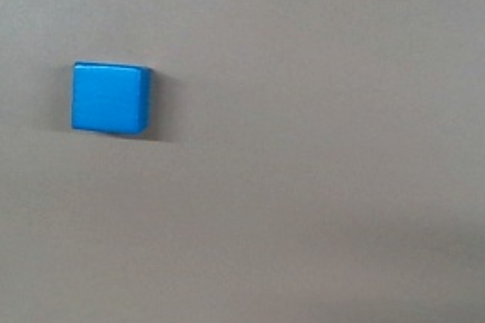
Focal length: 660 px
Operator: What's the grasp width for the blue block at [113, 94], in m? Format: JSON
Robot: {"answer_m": 0.055}
